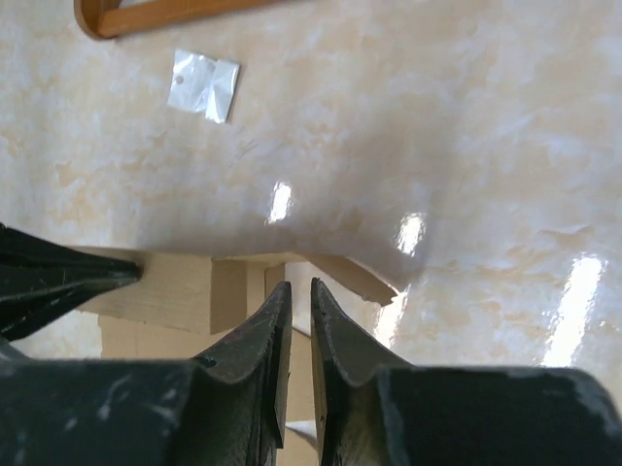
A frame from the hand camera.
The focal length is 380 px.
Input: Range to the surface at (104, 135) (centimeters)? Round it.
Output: 40
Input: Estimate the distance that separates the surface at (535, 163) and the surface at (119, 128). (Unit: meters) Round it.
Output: 0.38
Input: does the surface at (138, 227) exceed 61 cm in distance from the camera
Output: No
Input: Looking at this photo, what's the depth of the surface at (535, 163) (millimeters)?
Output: 236
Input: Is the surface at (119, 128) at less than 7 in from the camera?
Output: No
